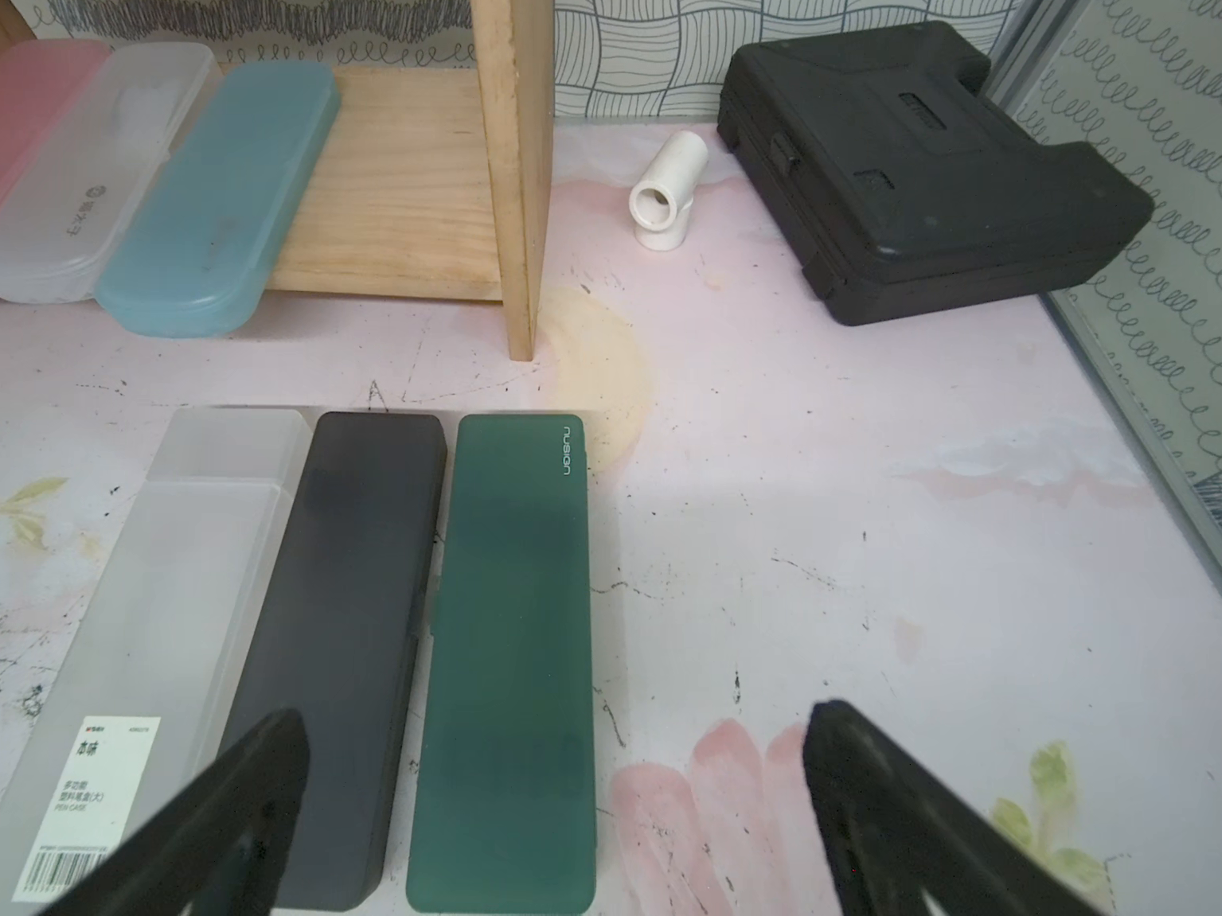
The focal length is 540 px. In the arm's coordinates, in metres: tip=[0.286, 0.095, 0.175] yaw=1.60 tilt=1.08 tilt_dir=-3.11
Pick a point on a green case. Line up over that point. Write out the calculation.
Green case: at (502, 844)
Where the gripper would land: (555, 788)
Error right in the picture ≈ -0.019 m
Error up in the picture ≈ -0.016 m
Picture right, in the arm's axes = (cos(yaw), sin(yaw)) = (cos(1.60), sin(1.60)) = (-0.029, 1.000)
Picture up, in the arm's axes = (-sin(yaw), cos(yaw)) = (-1.000, -0.029)
Move = error right × picture right + error up × picture up = -0.019 × (-0.029, 1.000) + (-0.016) × (-1.000, -0.029) = (0.017, -0.019) m
Goal = tip + move = (0.286, 0.095) + (0.017, -0.019) = (0.303, 0.076) m
Distance to move = √(0.017² + (-0.019)²) = 0.025 m
Lined up to begin with (within 0.02 m)? 0.025 ≥ 0.02, so no
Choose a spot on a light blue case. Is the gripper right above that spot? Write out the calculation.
Light blue case: at (183, 281)
Where the gripper would land: (555, 788)
Error right in the picture ≈ -0.184 m
Error up in the picture ≈ 0.193 m
Picture right, in the arm's axes = (cos(yaw), sin(yaw)) = (cos(1.60), sin(1.60)) = (-0.029, 1.000)
Picture up, in the arm's axes = (-sin(yaw), cos(yaw)) = (-1.000, -0.029)
Move = error right × picture right + error up × picture up = -0.184 × (-0.029, 1.000) + 0.193 × (-1.000, -0.029) = (-0.188, -0.190) m
Goal = tip + move = (0.286, 0.095) + (-0.188, -0.190) = (0.098, -0.095) m
Distance to move = √((-0.188)² + (-0.190)²) = 0.267 m
Lined up (within 0.02 m)? 0.267 ≥ 0.02, so no
